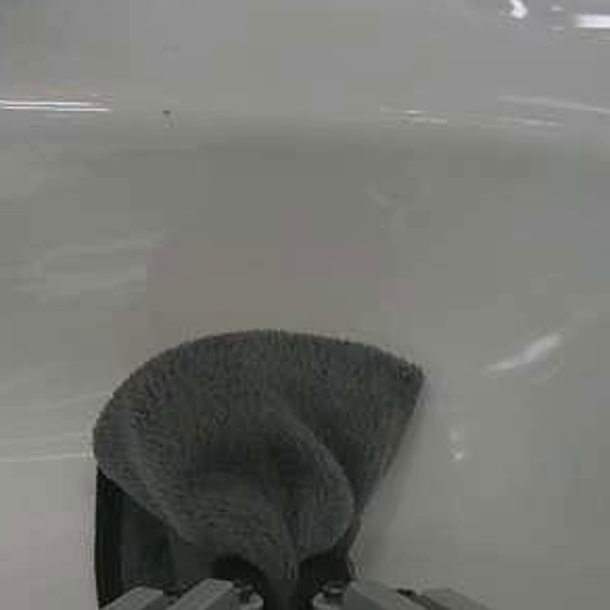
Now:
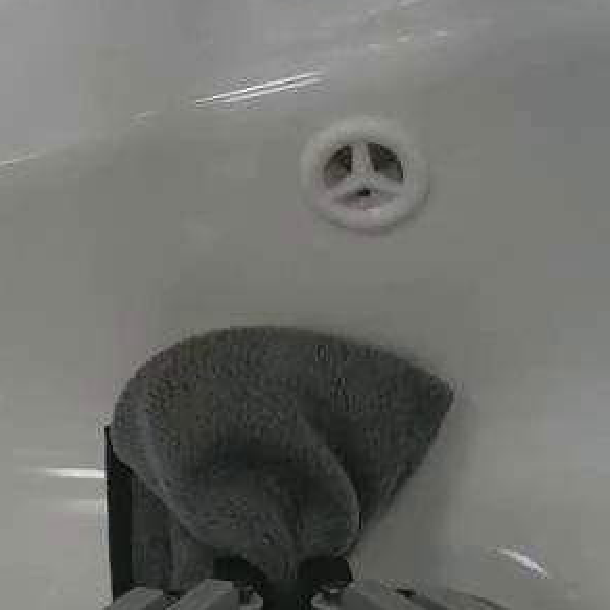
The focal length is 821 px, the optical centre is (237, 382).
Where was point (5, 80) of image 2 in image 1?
out of view
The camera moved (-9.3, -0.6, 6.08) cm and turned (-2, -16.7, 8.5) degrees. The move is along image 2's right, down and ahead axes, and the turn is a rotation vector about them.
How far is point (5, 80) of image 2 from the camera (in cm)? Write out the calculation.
In image 1: out of view, so can't triangulate
Depth ≈ 24.0 cm
